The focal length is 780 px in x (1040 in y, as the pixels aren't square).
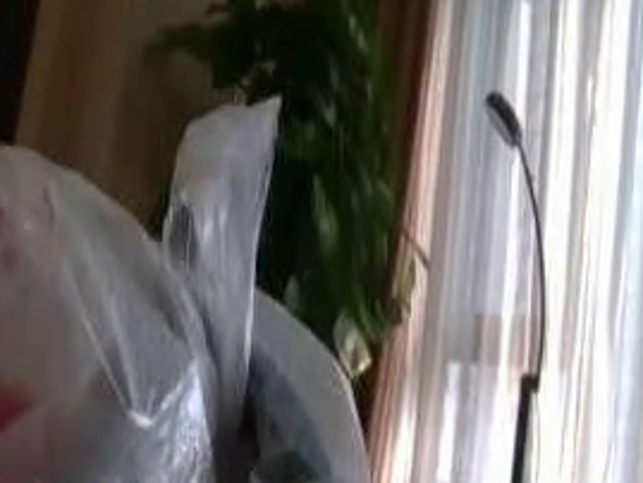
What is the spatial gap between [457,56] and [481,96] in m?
0.16

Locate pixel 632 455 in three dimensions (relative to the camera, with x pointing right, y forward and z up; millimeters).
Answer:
(862, 2184, -450)

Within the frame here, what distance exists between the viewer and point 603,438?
2237mm

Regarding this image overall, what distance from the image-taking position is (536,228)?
7.781 ft

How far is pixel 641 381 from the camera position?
2218mm

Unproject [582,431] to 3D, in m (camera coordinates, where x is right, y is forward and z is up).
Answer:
(0.752, 2.276, -0.418)

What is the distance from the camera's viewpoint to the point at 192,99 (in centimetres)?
245.4

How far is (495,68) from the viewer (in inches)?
107.44

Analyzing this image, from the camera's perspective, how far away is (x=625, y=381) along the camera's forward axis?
7.378ft

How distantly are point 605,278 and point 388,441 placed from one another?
79.3 cm

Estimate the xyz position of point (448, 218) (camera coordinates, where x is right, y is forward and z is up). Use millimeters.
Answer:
(427, 2694, 54)

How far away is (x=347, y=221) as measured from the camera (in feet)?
6.84

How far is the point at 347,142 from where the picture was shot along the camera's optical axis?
2128mm

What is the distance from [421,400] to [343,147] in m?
0.81

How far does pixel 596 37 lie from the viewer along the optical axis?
8.408ft

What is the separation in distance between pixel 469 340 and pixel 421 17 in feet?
2.95

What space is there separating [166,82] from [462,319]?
111.6 cm
